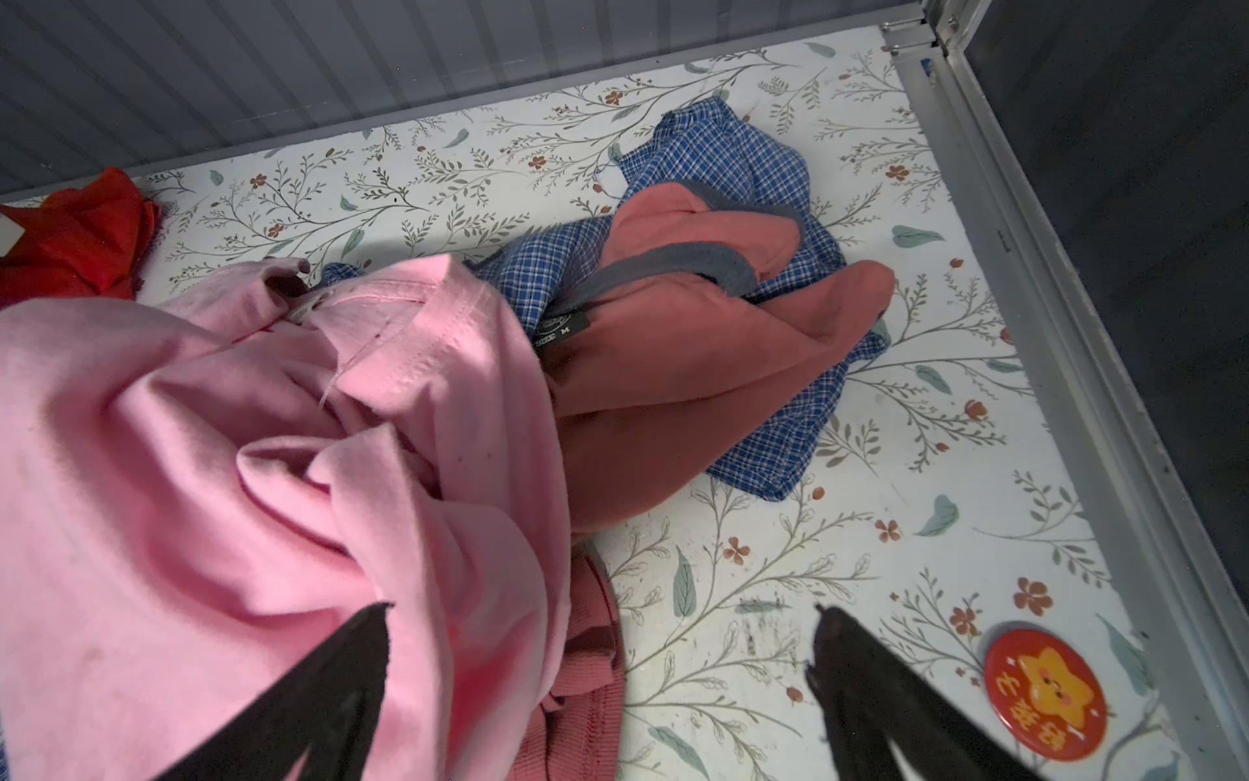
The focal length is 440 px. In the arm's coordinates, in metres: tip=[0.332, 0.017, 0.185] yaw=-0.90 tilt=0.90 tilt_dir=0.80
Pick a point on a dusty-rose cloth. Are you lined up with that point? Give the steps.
Dusty-rose cloth: at (683, 367)
Going straight down, the gripper lands at: (646, 607)
Gap right in the image: about 0.028 m
Gap up in the image: about 0.105 m
Image right, in the arm's axes = (cos(yaw), sin(yaw)) = (cos(-0.90), sin(-0.90)) = (0.622, -0.783)
Image up, in the arm's axes = (-sin(yaw), cos(yaw)) = (0.783, 0.622)
Move = gap right * image right + gap up * image up = 0.028 * (0.622, -0.783) + 0.105 * (0.783, 0.622) = (0.100, 0.043) m
Target = tip + move = (0.332, 0.017) + (0.100, 0.043) = (0.432, 0.060) m
Length of the move = sqrt(0.100^2 + 0.043^2) = 0.109 m
Lined up (within 0.02 m)? 0.109 >= 0.02, so no
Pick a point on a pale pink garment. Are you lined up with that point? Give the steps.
Pale pink garment: at (218, 511)
Going straight down, the gripper lands at: (646, 607)
Gap right in the image: about -0.115 m
Gap up in the image: about 0.029 m
Image right, in the arm's axes = (cos(yaw), sin(yaw)) = (cos(-0.90), sin(-0.90)) = (0.622, -0.783)
Image up, in the arm's axes = (-sin(yaw), cos(yaw)) = (0.783, 0.622)
Move = gap right * image right + gap up * image up = -0.115 * (0.622, -0.783) + 0.029 * (0.783, 0.622) = (-0.049, 0.108) m
Target = tip + move = (0.332, 0.017) + (-0.049, 0.108) = (0.283, 0.125) m
Length of the move = sqrt((-0.049)^2 + 0.108^2) = 0.119 m
Lined up (within 0.02 m)? 0.119 >= 0.02, so no
